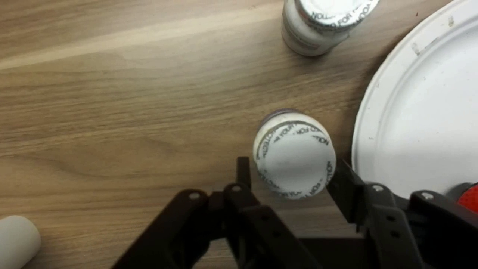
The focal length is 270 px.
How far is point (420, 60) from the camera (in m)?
0.187
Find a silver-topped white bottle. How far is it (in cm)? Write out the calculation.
Pixel: (298, 159)
Opposite edges: (255, 138), (333, 173)
Apparent span = sqrt((333 - 255)^2 + (173 - 138)^2) = 85 px
Physical span ≈ 4.6 cm
Distance from the camera = focal length * physical span / apparent span = 270 * 4.6 / 85 = 14.6 cm
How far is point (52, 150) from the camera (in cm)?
24.2
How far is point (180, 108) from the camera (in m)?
0.224
